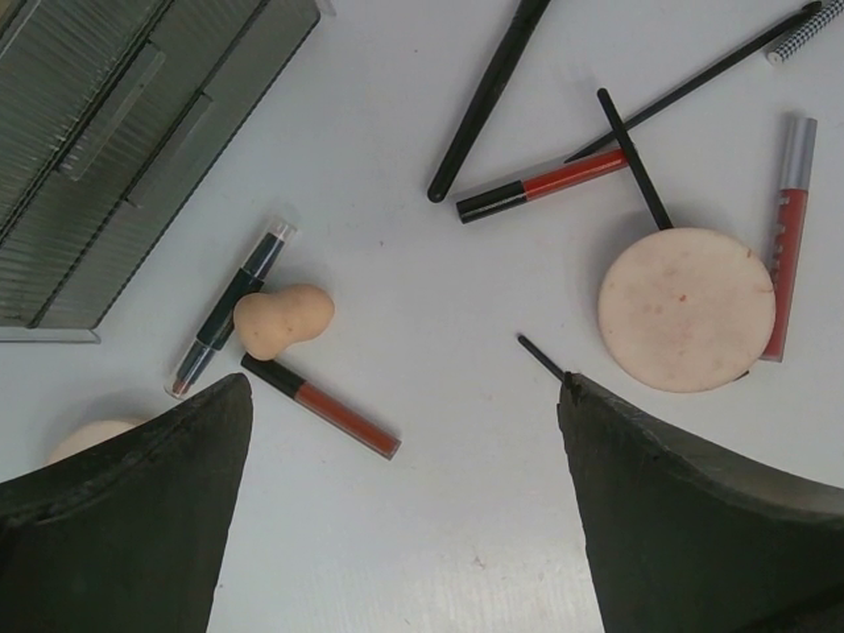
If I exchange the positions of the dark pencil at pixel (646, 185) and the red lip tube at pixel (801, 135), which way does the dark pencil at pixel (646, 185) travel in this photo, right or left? right
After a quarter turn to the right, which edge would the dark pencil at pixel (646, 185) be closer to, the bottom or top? bottom
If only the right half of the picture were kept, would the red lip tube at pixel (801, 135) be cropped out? no
